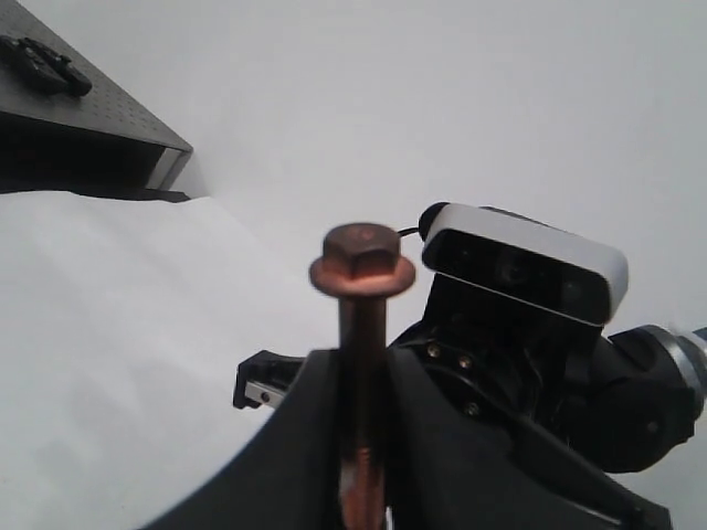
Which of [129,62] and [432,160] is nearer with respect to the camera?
[432,160]

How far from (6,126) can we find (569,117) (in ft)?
2.047

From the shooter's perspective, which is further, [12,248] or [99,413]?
[12,248]

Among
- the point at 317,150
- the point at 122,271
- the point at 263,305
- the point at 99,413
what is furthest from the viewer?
the point at 317,150

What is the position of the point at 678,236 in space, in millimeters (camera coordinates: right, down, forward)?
(396, -6, 672)

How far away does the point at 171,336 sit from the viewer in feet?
1.590

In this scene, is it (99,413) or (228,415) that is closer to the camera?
(99,413)

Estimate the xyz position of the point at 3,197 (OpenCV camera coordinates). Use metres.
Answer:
(-0.318, -0.041, 0.500)

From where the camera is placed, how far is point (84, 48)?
2.839 ft

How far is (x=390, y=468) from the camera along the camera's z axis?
10.2 centimetres

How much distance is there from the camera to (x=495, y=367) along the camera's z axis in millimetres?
202

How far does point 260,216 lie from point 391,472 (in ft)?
2.430

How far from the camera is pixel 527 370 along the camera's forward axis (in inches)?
8.44

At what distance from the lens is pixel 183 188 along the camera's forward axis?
0.851 metres

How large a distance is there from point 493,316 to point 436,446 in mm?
145

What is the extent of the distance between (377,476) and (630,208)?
0.672 m

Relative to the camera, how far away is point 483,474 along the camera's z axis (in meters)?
0.071

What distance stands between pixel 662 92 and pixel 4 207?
0.714 metres

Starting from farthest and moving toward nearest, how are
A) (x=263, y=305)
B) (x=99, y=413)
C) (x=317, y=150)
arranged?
(x=317, y=150) > (x=263, y=305) > (x=99, y=413)

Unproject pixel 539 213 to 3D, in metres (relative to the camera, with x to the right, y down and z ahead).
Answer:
(0.240, -0.037, 0.708)

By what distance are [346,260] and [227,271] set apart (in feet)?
1.992

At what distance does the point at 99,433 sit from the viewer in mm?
347

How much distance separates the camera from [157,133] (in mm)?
778
